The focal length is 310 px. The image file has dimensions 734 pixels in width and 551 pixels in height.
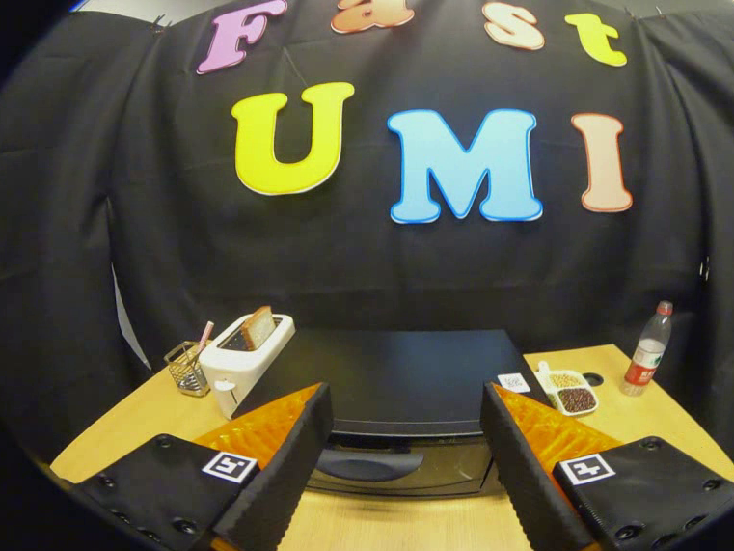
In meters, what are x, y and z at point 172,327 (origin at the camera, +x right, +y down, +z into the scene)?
(-0.582, 0.180, 0.768)

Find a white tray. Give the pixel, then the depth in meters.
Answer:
[570, 394], 0.444 meters

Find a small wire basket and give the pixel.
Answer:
[184, 369]

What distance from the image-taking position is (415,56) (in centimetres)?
56.3

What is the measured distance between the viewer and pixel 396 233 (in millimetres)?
661

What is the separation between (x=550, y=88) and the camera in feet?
1.76

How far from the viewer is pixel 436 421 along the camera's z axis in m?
0.25

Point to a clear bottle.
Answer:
(647,348)

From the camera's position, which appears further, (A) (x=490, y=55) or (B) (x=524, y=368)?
(A) (x=490, y=55)

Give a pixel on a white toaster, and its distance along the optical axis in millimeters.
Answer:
(242, 359), 416 millimeters

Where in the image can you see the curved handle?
(362,465)

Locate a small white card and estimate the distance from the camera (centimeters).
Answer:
(513, 382), 29.0 centimeters

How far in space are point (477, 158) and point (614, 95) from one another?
52.5 cm

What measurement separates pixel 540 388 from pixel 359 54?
2.783 feet

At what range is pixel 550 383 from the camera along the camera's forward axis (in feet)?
1.62

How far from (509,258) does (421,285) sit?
212 mm

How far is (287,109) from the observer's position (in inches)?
24.52

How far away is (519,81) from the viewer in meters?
0.55

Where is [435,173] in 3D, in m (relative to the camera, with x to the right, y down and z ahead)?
(0.142, -0.251, 0.621)

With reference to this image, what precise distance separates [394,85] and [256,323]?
25.28 inches

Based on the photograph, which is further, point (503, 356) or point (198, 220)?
point (198, 220)

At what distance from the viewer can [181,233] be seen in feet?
2.33
